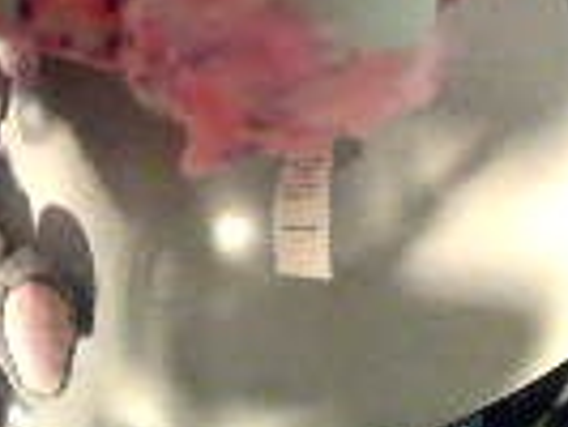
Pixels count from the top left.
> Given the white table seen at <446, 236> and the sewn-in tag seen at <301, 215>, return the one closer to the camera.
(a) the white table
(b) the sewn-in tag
b
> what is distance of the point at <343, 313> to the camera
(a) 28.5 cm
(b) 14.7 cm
b
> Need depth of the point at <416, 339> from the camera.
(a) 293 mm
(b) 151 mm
b
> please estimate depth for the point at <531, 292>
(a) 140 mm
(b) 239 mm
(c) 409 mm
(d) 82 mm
a
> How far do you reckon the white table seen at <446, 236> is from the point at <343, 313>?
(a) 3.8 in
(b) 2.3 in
b
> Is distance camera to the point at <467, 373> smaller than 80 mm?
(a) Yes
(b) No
b
